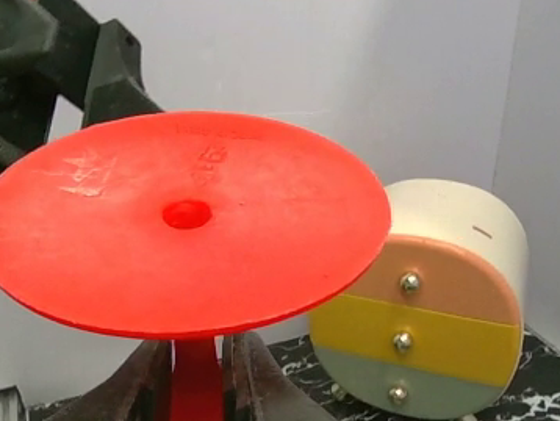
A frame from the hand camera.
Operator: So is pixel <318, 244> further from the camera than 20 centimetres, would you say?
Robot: no
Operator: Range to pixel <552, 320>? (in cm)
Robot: Estimated at 88.8 centimetres.
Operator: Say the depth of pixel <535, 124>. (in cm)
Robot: It's about 86.6 centimetres away.
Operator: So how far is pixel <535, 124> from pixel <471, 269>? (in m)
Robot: Just about 0.340 metres.
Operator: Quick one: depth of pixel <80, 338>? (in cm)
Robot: It's 80.4 centimetres away.
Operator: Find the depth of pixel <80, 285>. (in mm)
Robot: Its depth is about 96 millimetres.
